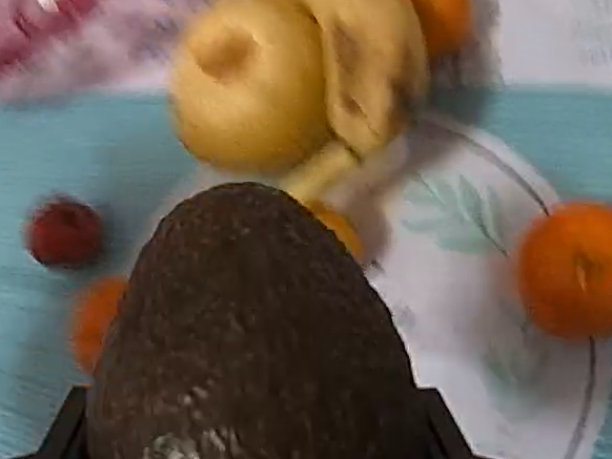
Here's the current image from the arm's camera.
In real life, the one that is shorter in length out of the small red fruit at (67, 232) and the avocado at (253, 402) is the small red fruit.
compared to the small red fruit at (67, 232), the banana at (365, 14) is more to the right in this shot.
To reach the small red fruit at (67, 232), the avocado at (253, 402) would have to move horizontally in the image, toward the left.
